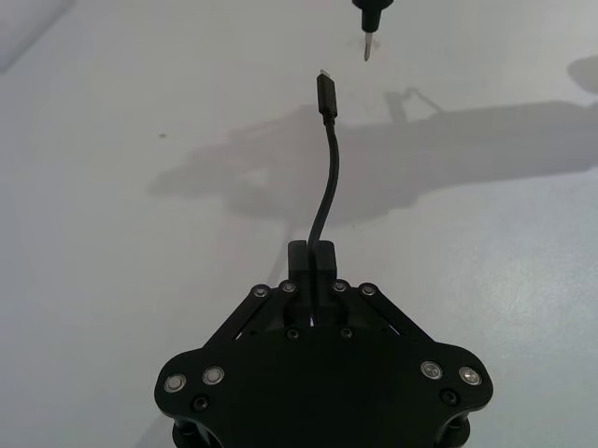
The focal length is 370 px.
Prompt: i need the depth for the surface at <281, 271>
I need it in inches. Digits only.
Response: 8.9

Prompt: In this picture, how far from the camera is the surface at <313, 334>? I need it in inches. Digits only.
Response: 4.6

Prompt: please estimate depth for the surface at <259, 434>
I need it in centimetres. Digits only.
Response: 8.5

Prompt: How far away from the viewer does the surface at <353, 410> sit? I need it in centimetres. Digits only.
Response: 9.1

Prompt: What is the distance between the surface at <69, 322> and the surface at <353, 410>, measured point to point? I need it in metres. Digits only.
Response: 0.213

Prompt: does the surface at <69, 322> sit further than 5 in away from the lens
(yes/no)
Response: yes

